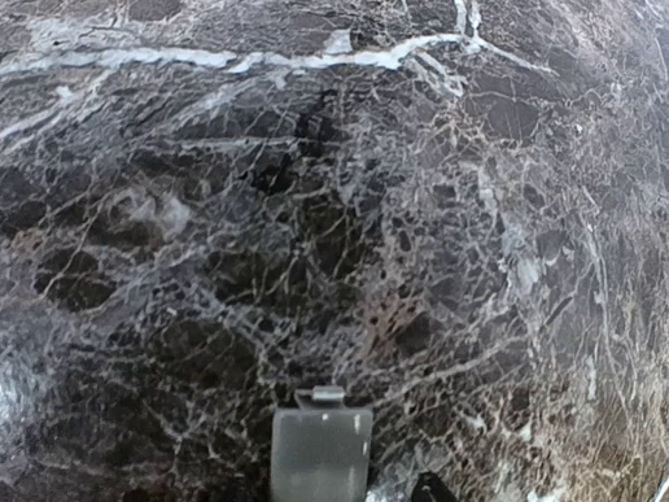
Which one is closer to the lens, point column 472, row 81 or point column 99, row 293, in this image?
point column 99, row 293

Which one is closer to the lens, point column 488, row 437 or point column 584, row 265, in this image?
point column 488, row 437

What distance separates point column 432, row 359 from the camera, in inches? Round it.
5

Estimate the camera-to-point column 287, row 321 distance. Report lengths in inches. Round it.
4

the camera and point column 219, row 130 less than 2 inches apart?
no

